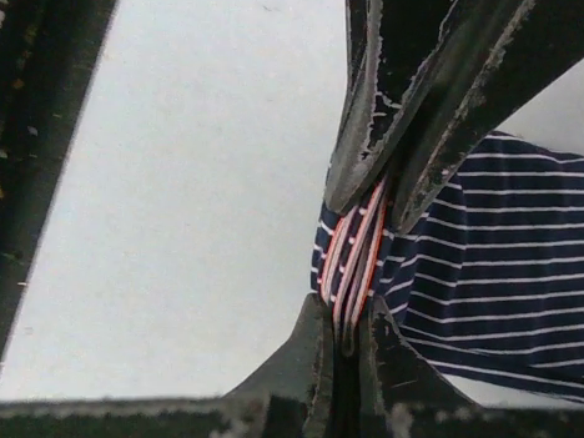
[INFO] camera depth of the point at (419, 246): 7.6 inches
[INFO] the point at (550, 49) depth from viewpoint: 3.0 inches
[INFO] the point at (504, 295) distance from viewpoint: 7.8 inches
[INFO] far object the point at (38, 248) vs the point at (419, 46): the point at (38, 248)
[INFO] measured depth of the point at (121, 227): 7.9 inches
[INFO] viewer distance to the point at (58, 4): 8.3 inches
